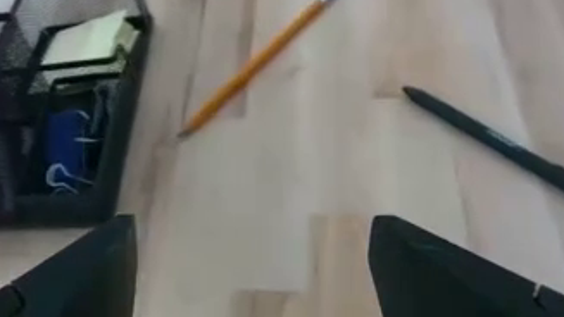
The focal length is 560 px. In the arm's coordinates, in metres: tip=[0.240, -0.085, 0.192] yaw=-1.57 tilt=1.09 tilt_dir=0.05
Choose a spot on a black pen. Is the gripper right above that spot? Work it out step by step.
Black pen: at (511, 150)
Going straight down, the gripper lands: below the image
Error right in the image ≈ 0.160 m
Error up in the image ≈ 0.167 m
Image right, in the arm's axes = (cos(yaw), sin(yaw)) = (cos(-1.57), sin(-1.57)) = (0.001, -1.000)
Image up, in the arm's axes = (-sin(yaw), cos(yaw)) = (1.000, 0.001)
Move = error right × image right + error up × image up = 0.160 × (0.001, -1.000) + 0.167 × (1.000, 0.001) = (0.167, -0.160) m
New position = tip + move = (0.240, -0.085) + (0.167, -0.160) = (0.407, -0.245) m
Length of the move = √(0.167² + (-0.160)²) = 0.231 m
Lined up (within 0.02 m)? 0.231 ≥ 0.02, so no
